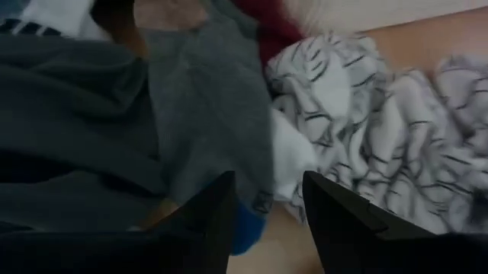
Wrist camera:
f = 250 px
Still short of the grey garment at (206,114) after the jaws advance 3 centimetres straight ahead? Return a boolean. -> True
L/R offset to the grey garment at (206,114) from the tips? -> 3.6 centimetres left.
